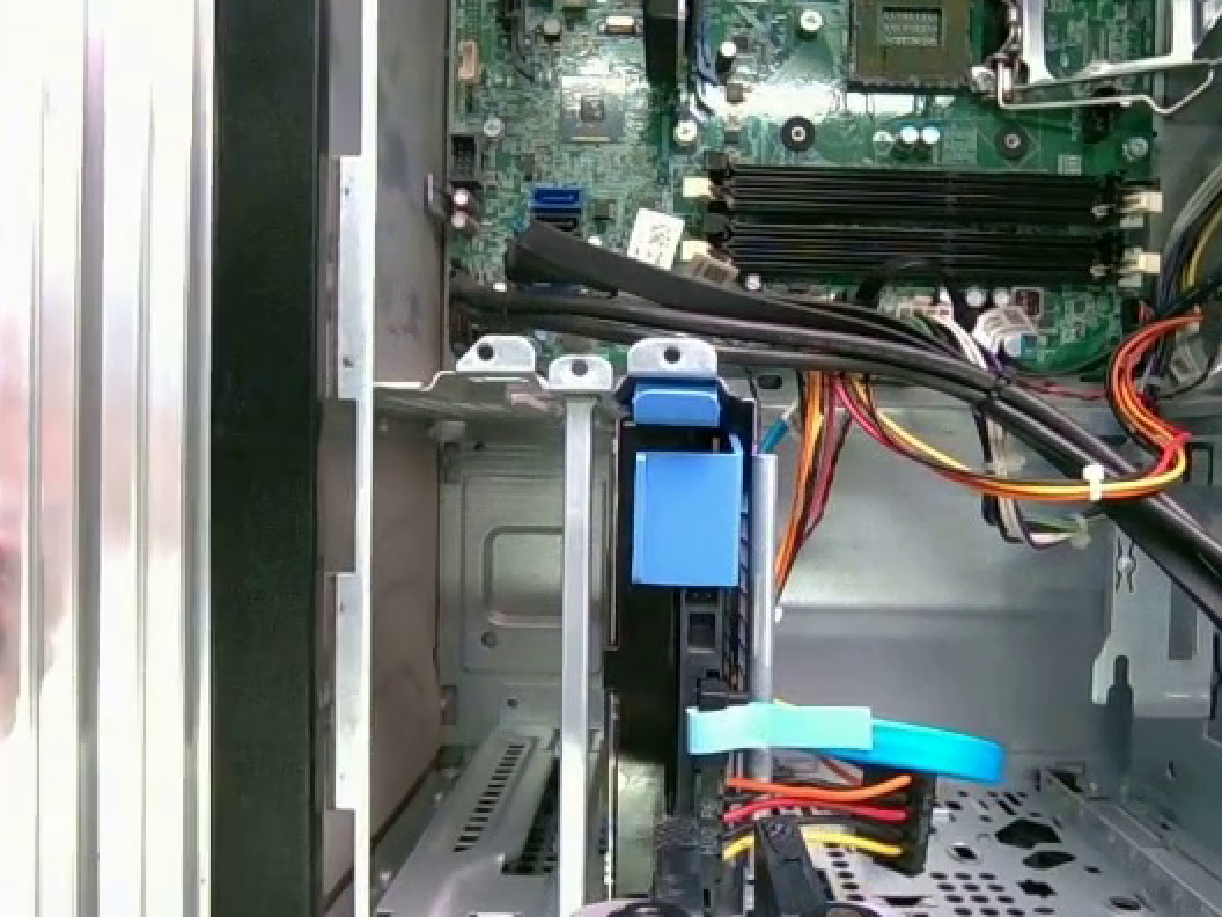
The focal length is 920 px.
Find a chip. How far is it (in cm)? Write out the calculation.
Position in the image: (908, 12)
Edge pixels: (850, 30), (970, 30)
Apparent span = 970 − 850 = 120 px
Physical span ≈ 4.2 cm
Distance = focal length × physical span / apparent span = 920 × 4.2 / 120 = 32.2 cm
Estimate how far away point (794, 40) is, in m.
0.315
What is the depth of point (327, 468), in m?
0.165
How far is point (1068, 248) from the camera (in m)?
0.313
